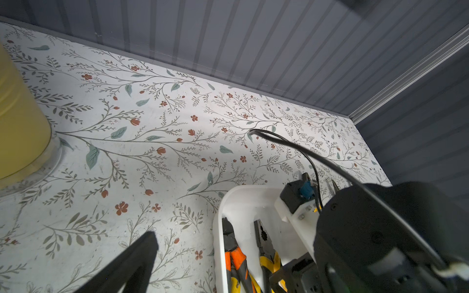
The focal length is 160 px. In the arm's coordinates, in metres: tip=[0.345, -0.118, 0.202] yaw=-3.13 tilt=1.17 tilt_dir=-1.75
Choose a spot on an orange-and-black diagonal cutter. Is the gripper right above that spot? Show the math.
Orange-and-black diagonal cutter: at (235, 257)
Where the gripper would land: (179, 265)
Gap right in the picture ≈ 0.069 m
Gap up in the picture ≈ 0.007 m
Picture right, in the arm's axes = (cos(yaw), sin(yaw)) = (cos(-3.13), sin(-3.13)) = (-1.000, -0.012)
Picture up, in the arm's axes = (-sin(yaw), cos(yaw)) = (0.012, -1.000)
Move = gap right × picture right + gap up × picture up = 0.069 × (-1.000, -0.012) + 0.007 × (0.012, -1.000) = (-0.069, -0.008) m
Target = tip + move = (0.345, -0.118) + (-0.069, -0.008) = (0.276, -0.126) m
Distance to move = √((-0.069)² + (-0.008)²) = 0.069 m
Lined up (within 0.02 m)? 0.069 ≥ 0.02, so no
